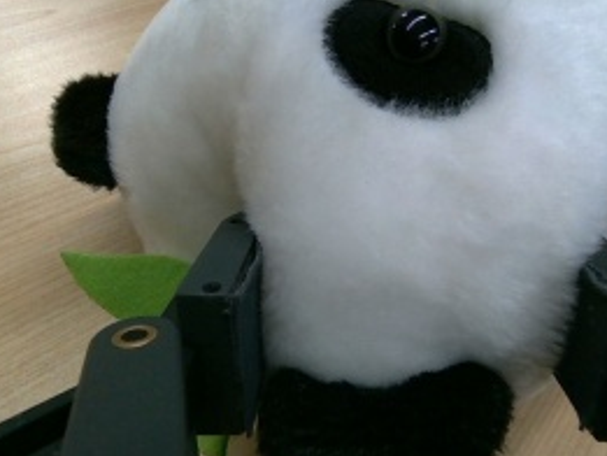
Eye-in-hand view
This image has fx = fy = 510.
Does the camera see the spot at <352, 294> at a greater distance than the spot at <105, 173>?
No.
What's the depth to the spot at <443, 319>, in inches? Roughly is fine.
3in.
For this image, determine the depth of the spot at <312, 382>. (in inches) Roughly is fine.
3in.
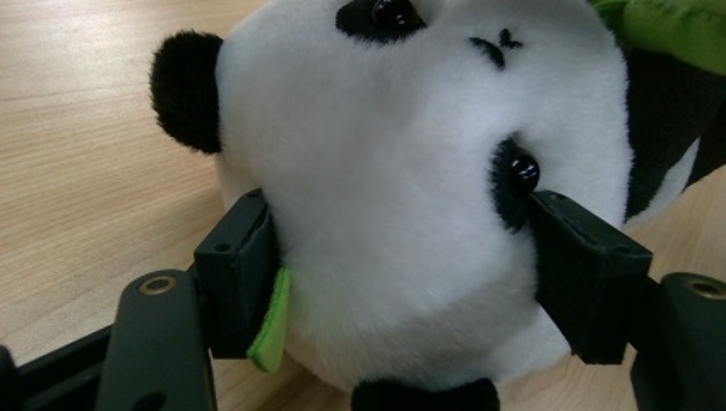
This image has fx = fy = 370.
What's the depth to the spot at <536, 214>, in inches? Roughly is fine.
3in.
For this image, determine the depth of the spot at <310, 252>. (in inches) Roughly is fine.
3in.
